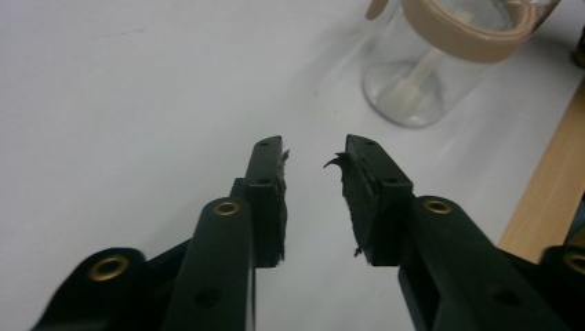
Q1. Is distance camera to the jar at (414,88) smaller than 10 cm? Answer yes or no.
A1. no

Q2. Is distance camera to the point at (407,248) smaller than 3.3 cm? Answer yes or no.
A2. no

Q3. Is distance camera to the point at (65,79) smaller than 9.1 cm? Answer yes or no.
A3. no

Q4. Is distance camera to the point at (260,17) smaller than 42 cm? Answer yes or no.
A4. yes

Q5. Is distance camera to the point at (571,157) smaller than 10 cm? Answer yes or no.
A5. no

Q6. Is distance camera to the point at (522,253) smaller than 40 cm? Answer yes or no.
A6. yes

